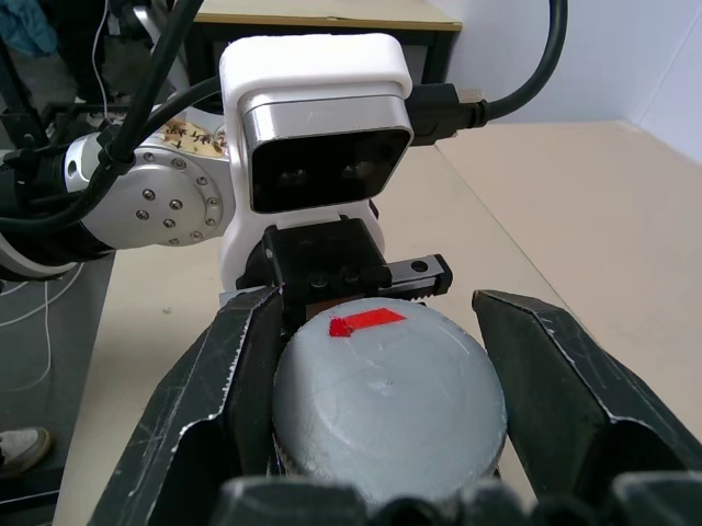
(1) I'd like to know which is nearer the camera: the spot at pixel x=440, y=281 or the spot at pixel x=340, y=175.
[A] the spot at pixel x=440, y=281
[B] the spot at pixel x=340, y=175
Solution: [B] the spot at pixel x=340, y=175
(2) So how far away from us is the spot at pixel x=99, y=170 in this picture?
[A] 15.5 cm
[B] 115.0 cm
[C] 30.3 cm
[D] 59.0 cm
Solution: [A] 15.5 cm
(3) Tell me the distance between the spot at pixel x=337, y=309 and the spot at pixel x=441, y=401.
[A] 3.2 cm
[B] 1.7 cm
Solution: [A] 3.2 cm
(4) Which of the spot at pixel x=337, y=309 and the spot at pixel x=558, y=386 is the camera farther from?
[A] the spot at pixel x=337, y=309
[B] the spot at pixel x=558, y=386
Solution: [A] the spot at pixel x=337, y=309
